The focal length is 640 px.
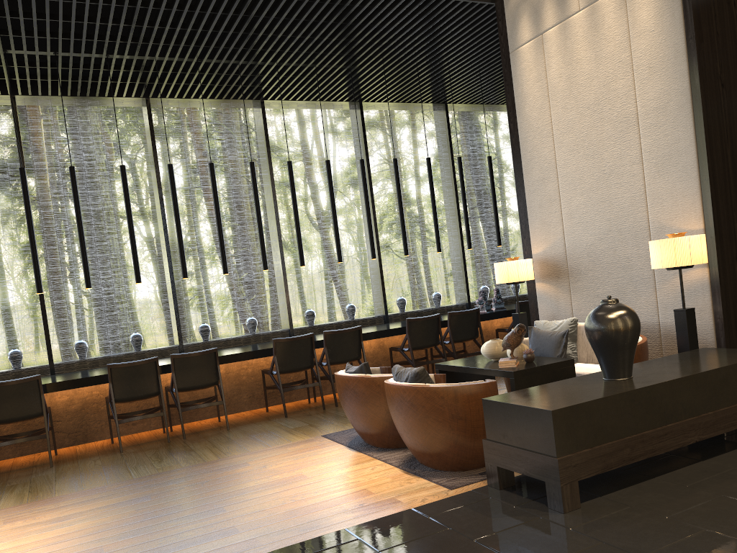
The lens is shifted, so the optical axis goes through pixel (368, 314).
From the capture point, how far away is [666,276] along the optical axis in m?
5.09

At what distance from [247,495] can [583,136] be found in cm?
416

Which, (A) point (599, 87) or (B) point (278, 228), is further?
(B) point (278, 228)

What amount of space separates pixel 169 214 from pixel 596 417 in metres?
19.4

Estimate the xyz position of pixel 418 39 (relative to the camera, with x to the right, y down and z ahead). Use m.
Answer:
(0.57, -3.12, 7.25)

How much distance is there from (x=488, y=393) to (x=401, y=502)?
0.89 meters

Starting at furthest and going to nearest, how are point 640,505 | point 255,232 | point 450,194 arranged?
point 450,194
point 255,232
point 640,505

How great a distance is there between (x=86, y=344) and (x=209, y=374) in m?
2.27

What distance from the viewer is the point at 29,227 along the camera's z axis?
20.9ft

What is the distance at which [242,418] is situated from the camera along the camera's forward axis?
686 cm

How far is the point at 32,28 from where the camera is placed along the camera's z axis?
6274 mm

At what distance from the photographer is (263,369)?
7.06m

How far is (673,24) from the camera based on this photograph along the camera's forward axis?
476 cm

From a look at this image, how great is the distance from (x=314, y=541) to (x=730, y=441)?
8.79 feet

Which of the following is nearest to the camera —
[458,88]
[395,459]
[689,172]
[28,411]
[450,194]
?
[395,459]

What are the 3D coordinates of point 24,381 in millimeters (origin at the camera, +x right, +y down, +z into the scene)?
(-3018, 593, 5584)

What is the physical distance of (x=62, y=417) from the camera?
21.2 feet

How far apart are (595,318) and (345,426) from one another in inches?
110

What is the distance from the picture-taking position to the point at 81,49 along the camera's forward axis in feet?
20.8

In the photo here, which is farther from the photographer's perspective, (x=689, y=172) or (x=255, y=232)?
(x=255, y=232)

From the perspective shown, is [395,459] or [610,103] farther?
[610,103]

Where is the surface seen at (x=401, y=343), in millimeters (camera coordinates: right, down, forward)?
(394, 348, 7494)

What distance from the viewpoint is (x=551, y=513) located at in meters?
3.18
